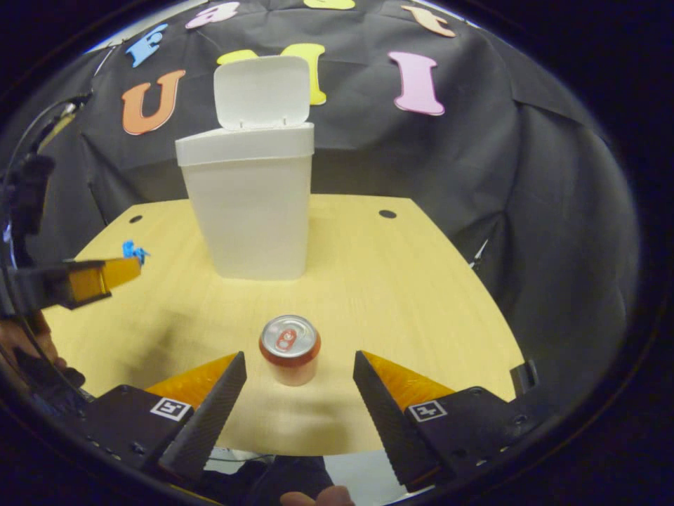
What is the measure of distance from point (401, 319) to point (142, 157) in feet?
3.241

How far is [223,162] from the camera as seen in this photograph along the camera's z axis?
24.6cm

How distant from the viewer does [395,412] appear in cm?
7.2

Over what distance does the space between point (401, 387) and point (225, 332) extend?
270 millimetres

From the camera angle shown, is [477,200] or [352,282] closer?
[352,282]

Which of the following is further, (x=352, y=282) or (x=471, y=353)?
(x=352, y=282)

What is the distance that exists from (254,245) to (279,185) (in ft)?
0.387

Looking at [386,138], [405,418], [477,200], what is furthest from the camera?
[477,200]

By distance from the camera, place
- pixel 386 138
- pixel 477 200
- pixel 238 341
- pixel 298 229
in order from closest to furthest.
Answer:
pixel 238 341, pixel 298 229, pixel 386 138, pixel 477 200

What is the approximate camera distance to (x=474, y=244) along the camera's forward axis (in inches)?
35.59

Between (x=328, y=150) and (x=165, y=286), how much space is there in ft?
1.992

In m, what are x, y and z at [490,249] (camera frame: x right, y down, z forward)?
(0.667, -0.036, 0.834)

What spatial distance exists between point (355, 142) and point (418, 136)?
208 mm

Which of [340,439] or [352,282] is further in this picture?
[352,282]

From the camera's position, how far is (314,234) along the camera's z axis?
52.1cm

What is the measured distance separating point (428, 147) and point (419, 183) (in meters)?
0.147

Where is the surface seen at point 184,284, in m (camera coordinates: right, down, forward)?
(-0.273, 0.060, 0.346)

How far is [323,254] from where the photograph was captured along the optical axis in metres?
0.457

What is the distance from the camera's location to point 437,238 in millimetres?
554

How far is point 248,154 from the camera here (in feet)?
0.798

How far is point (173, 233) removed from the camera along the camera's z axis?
492mm

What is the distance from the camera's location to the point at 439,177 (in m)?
0.716

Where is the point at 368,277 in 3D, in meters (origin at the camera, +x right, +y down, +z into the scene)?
(0.057, 0.048, 0.411)
